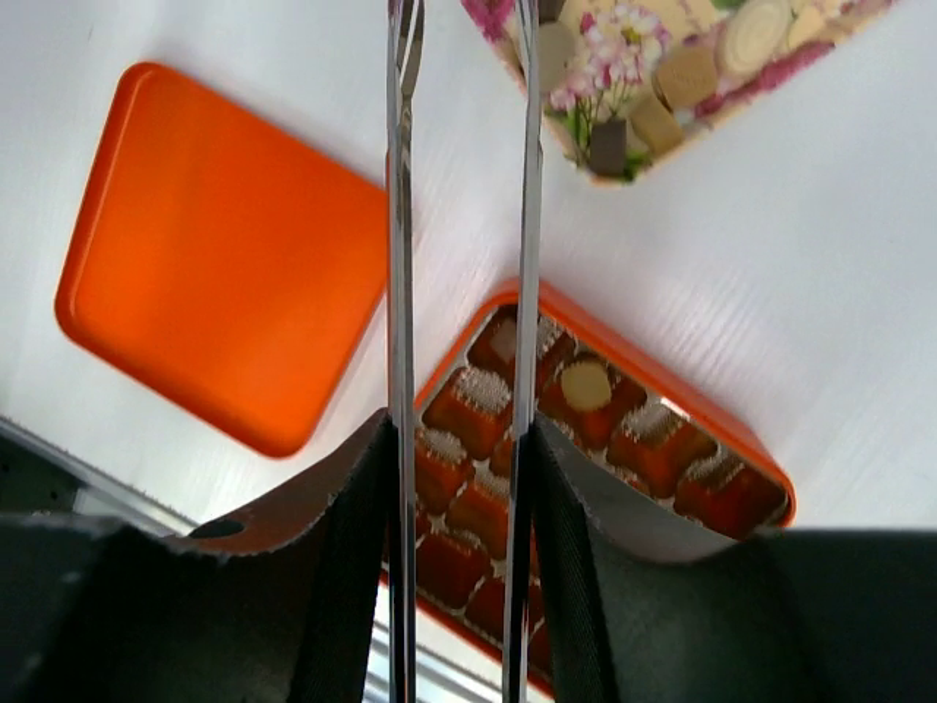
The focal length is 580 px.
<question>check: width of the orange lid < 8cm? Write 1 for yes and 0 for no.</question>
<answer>0</answer>
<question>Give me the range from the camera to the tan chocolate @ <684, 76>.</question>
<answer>approximately 26.9cm</answer>
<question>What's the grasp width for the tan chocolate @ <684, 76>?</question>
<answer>approximately 2.8cm</answer>
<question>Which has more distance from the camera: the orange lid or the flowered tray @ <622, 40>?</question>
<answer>the orange lid</answer>
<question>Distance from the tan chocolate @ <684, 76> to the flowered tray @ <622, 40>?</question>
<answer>approximately 3.5cm</answer>
